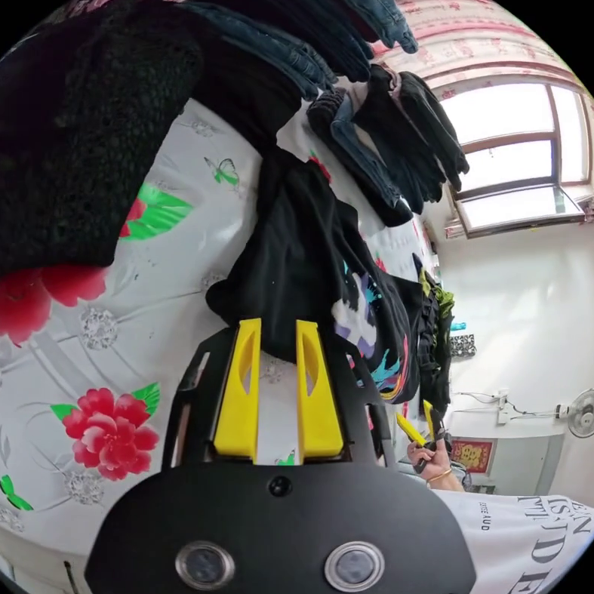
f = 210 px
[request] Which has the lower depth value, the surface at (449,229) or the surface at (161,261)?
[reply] The nearer one is the surface at (161,261).
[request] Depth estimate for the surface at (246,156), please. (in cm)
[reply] The depth is 33.0 centimeters.
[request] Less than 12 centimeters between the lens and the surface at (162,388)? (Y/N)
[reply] N
